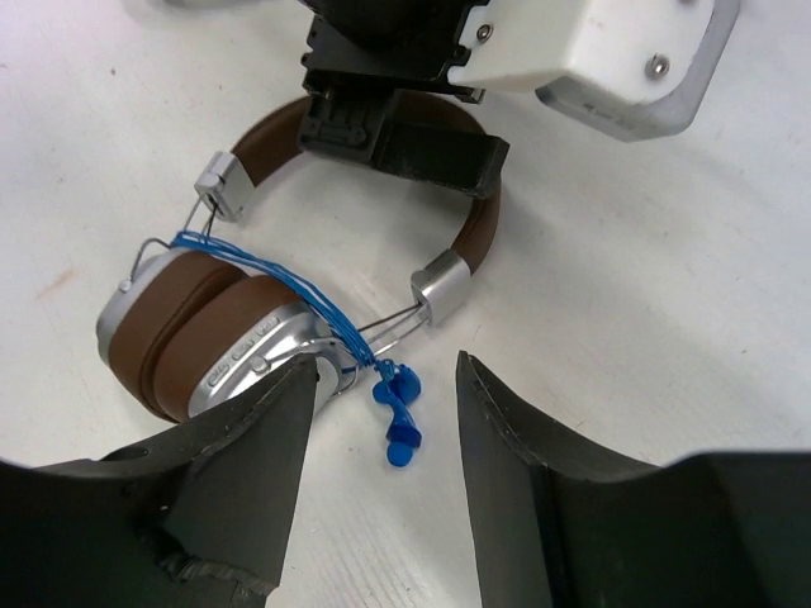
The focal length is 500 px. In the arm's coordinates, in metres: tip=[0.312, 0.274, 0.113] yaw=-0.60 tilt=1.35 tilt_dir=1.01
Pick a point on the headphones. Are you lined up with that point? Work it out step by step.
Headphones: pixel (193, 328)
Spot straight below the gripper: (428, 435)
Offset right in the image: about -0.082 m
Offset up in the image: about 0.028 m
Image right, in the arm's axes = (cos(yaw), sin(yaw)) = (cos(-0.60), sin(-0.60)) = (0.825, -0.565)
Image up, in the arm's axes = (-sin(yaw), cos(yaw)) = (0.565, 0.825)
Move = offset right * image right + offset up * image up = -0.082 * (0.825, -0.565) + 0.028 * (0.565, 0.825) = (-0.052, 0.069) m
New position = tip + move = (0.312, 0.274) + (-0.052, 0.069) = (0.260, 0.343) m
Distance to move = sqrt((-0.052)^2 + 0.069^2) = 0.086 m
Lined up (within 0.02 m)? 0.086 >= 0.02, so no
